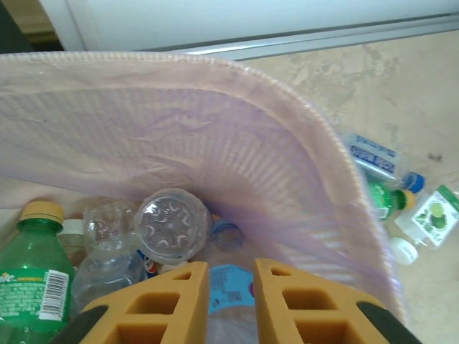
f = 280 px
### Once the image is turned upside down by a half-turn rotation, is the green bottle at pixel (32, 279) on the right or left of the blue label at pixel (229, 287)?
A) right B) left
A

### In the camera image, which one lacks the other on its left side: the green bottle at pixel (32, 279) or the blue label at pixel (229, 287)?
A) the green bottle B) the blue label
A

